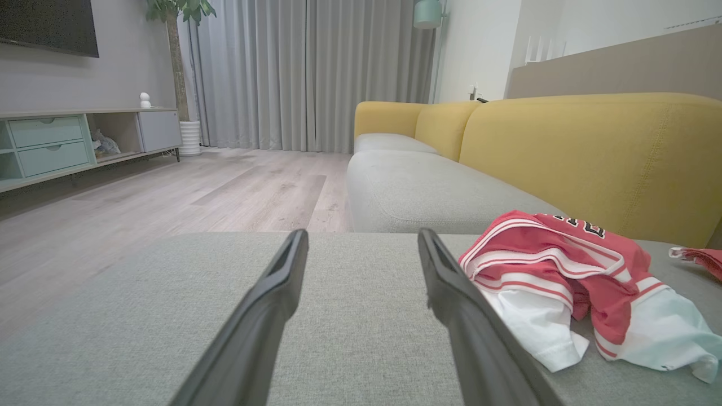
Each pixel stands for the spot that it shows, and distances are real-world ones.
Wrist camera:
The spot at pixel (393,27) and the spot at pixel (401,368) are 3.86 meters apart.
The 3D distance between the spot at pixel (567,66) and the spot at pixel (274,19) comes to 3.21 meters.
Of the spot at pixel (282,91) and the spot at pixel (567,66), the one sitting further away is the spot at pixel (282,91).
The distance from the camera to the spot at pixel (488,53) comes out to 1.99 meters.
The z-distance from the camera to the spot at pixel (295,162) is 2.91 meters.
The range from the camera to the spot at pixel (401,368) is 0.22 meters.
The camera is separated from the spot at pixel (393,27) by 3.26 meters.
